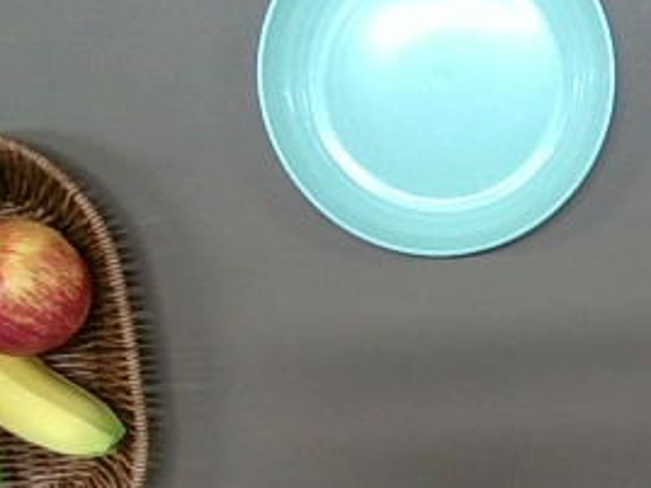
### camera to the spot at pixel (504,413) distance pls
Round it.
~0.56 m

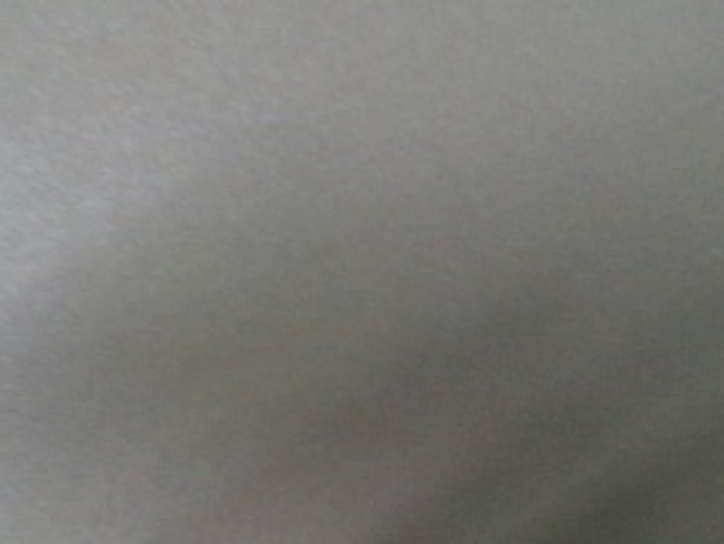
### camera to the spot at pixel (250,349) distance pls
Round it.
~0.15 m

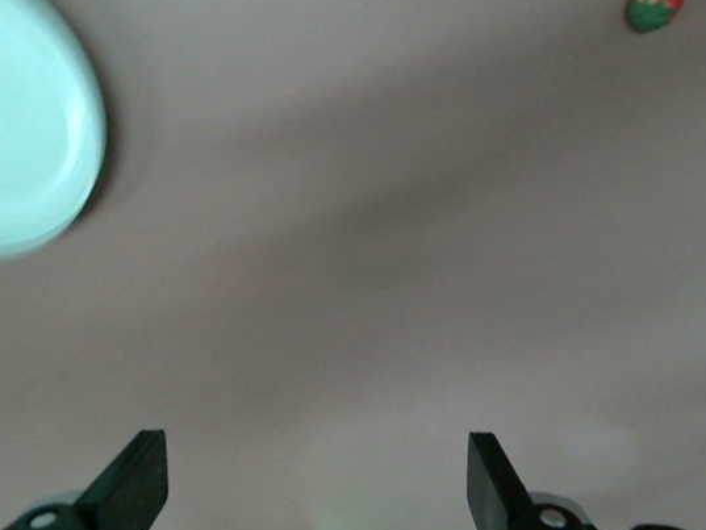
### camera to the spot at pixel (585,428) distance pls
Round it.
~0.51 m

